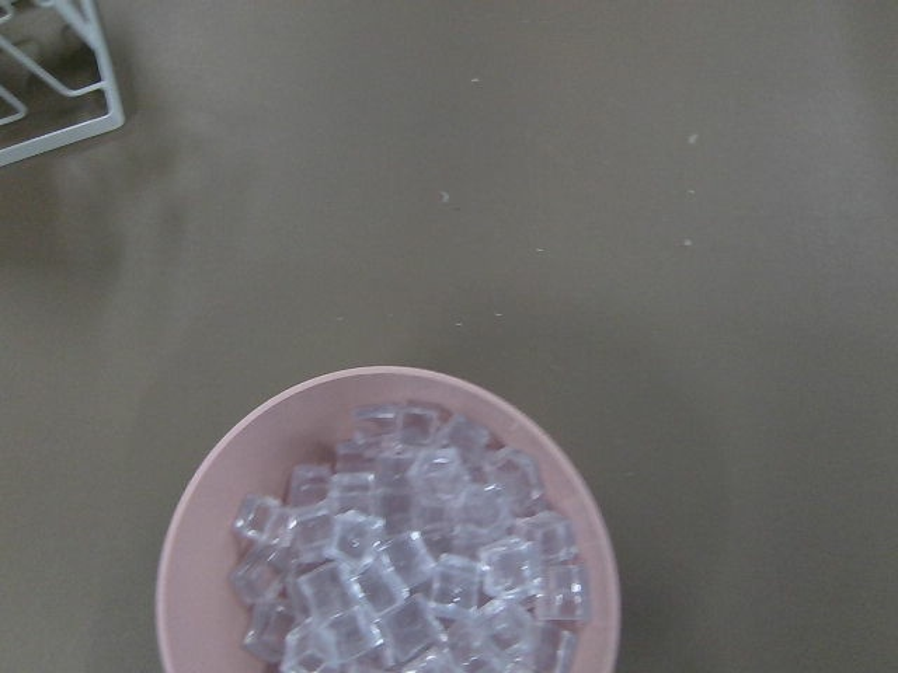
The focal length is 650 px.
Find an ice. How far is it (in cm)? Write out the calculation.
Position in the image: (563, 599)
Opposite edges: (562, 565), (562, 620)
Size in the image = 620 - 565 = 55 px
Real size ≈ 2.6 cm
Distance = focal length * real size / size in the image = 650 * 2.6 / 55 = 30.7 cm
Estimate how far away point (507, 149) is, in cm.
42.8
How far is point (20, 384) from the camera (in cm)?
40.9
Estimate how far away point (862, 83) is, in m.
0.426
